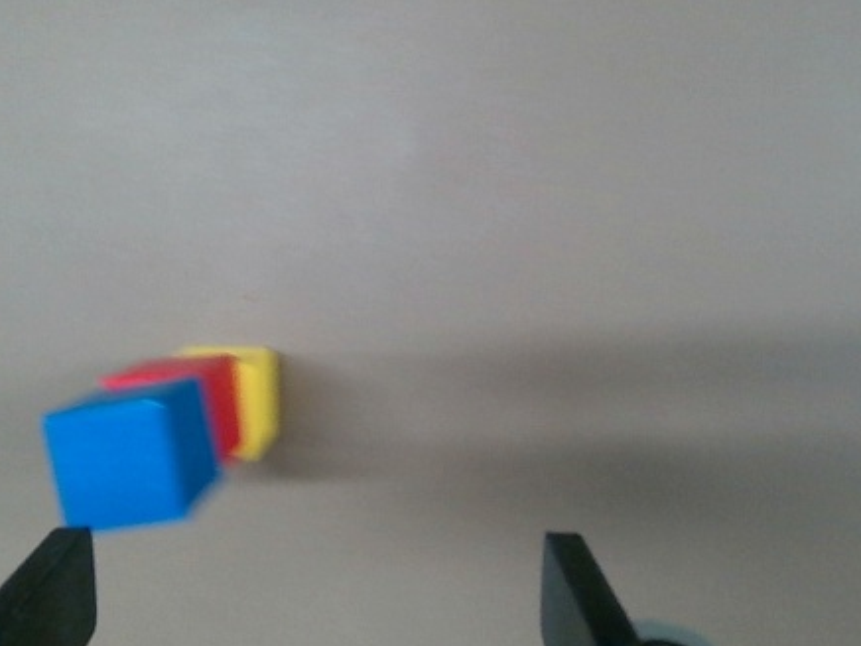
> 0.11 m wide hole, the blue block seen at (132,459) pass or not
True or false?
true
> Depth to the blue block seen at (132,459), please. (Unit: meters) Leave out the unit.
0.286
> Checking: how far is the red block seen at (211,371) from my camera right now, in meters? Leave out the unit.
0.348
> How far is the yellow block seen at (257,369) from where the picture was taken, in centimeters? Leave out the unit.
39.8
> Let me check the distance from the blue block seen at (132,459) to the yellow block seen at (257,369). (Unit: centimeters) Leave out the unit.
11.7
